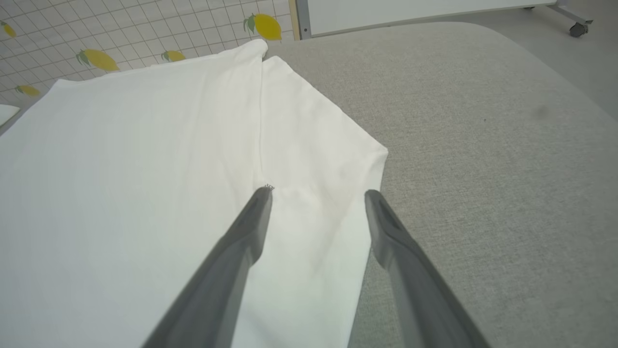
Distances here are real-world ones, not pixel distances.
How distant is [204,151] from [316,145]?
11.0cm

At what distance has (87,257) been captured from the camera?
0.603 feet

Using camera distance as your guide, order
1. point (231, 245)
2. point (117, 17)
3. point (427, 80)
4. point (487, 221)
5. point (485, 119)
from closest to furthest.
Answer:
point (231, 245) → point (487, 221) → point (485, 119) → point (427, 80) → point (117, 17)

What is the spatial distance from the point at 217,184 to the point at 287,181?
0.06 meters

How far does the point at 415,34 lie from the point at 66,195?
0.47 meters

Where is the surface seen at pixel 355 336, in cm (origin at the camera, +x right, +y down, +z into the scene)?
(2.8, 9.9, 14.4)

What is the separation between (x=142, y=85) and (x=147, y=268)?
0.28 meters

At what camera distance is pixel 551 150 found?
8.08 inches

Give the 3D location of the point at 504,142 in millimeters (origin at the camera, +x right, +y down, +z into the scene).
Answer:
(178, -28, 214)

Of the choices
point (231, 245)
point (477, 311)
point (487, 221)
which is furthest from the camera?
point (487, 221)

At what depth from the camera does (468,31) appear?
35.2cm

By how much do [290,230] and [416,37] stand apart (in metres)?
0.34

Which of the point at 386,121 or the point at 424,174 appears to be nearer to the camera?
the point at 424,174

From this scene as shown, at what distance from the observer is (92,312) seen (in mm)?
162

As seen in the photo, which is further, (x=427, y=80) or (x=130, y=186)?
(x=427, y=80)

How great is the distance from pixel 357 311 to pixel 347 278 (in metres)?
0.02

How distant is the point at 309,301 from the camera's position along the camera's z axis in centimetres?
15.5

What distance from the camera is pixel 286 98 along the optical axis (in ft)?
0.89

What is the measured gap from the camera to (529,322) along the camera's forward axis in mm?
138

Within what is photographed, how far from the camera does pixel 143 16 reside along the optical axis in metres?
0.72

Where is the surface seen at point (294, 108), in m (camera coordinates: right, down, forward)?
(-0.016, -0.071, 0.260)

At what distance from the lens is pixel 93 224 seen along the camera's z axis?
200 mm

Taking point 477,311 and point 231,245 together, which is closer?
point 231,245
